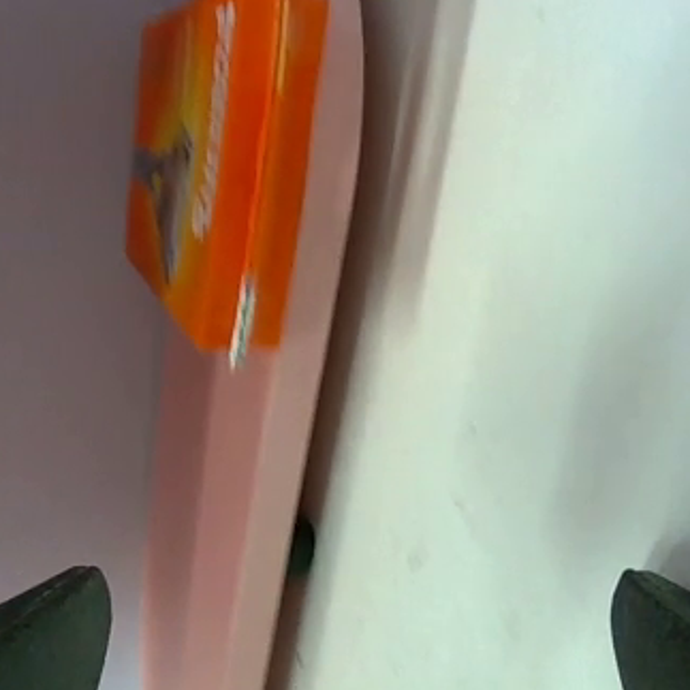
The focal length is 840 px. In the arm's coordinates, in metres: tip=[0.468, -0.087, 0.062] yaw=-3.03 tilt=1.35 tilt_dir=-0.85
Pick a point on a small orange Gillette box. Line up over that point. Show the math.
Small orange Gillette box: pixel (233, 60)
Going straight down, the gripper lands at: (584, 569)
Offset right in the image ≈ -0.075 m
Offset up in the image ≈ 0.132 m
Image right, in the arm's axes = (cos(yaw), sin(yaw)) = (cos(-3.03), sin(-3.03)) = (-0.994, -0.111)
Image up, in the arm's axes = (-sin(yaw), cos(yaw)) = (0.111, -0.994)
Move = offset right × image right + offset up × image up = -0.075 × (-0.994, -0.111) + 0.132 × (0.111, -0.994) = (0.089, -0.123) m
Target = tip + move = (0.468, -0.087) + (0.089, -0.123) = (0.557, -0.210) m
Length of the move = √(0.089² + (-0.123)²) = 0.152 m
Lined up to begin with (within 0.02 m)? 0.152 ≥ 0.02, so no
